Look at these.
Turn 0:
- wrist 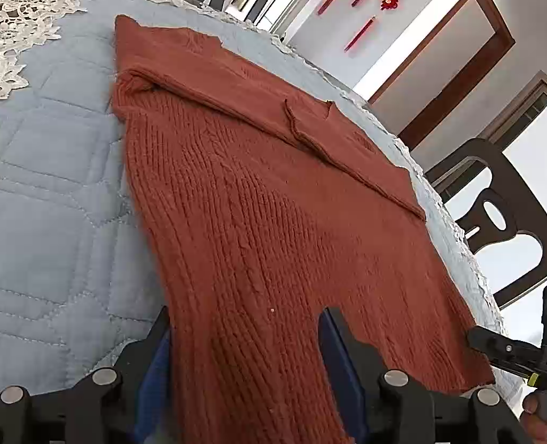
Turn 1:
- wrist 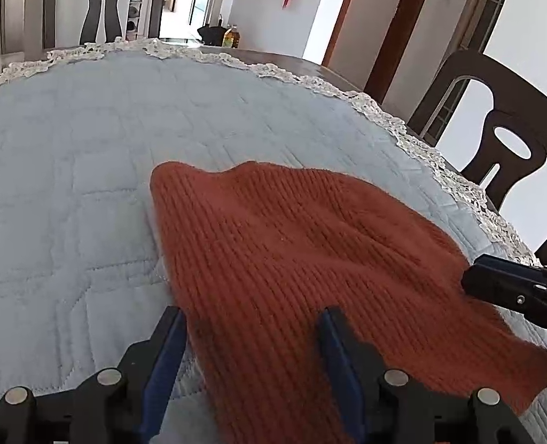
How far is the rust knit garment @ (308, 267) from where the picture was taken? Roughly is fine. about 14 cm
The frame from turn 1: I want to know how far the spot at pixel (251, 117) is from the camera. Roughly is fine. about 33 cm
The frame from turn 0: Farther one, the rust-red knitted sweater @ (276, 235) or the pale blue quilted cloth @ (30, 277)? the rust-red knitted sweater
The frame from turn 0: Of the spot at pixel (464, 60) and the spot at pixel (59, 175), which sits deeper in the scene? the spot at pixel (464, 60)
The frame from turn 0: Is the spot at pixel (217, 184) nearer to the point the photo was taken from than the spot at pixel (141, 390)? no
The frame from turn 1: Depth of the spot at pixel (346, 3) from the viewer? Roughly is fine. about 190 cm
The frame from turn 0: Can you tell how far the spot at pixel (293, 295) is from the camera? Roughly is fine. about 16 cm
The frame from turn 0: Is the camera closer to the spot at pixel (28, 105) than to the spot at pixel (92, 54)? yes
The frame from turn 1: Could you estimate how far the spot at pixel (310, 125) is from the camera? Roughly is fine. about 35 cm
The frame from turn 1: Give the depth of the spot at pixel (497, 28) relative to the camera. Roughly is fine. about 99 cm
